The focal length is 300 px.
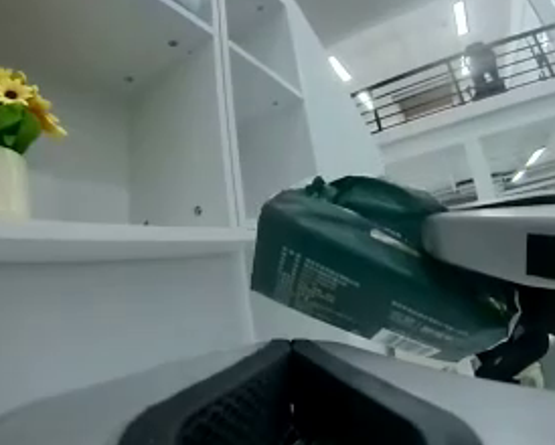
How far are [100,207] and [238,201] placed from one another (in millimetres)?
261

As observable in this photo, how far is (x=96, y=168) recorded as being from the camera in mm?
481

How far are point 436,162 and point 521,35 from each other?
2.46 metres

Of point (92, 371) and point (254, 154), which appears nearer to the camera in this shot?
point (92, 371)

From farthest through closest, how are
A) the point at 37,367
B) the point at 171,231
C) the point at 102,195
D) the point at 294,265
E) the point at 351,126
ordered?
the point at 351,126 > the point at 102,195 > the point at 37,367 > the point at 171,231 > the point at 294,265

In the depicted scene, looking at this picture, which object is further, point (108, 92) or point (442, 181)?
point (442, 181)

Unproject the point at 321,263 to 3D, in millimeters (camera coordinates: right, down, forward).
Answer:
(23, 22, 162)

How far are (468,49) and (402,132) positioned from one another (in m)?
1.68

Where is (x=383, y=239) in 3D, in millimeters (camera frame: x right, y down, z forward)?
(57, 10, 159)

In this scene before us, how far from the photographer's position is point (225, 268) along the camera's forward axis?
71.3cm

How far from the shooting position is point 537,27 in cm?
336.3

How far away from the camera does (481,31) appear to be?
12.344 feet

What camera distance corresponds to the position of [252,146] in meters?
0.74

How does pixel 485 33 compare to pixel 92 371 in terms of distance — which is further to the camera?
pixel 485 33

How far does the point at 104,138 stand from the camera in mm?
498

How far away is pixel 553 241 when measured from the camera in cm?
10.0

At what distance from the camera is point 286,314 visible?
0.70m

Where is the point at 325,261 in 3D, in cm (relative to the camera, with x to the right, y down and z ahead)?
(2.5, 2.1, 16.1)

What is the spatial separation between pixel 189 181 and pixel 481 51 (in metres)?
5.02

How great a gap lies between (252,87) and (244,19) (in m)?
0.31

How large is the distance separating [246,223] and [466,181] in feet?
18.37

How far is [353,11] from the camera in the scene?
12.705 feet

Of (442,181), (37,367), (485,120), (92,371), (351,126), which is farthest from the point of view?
(442,181)
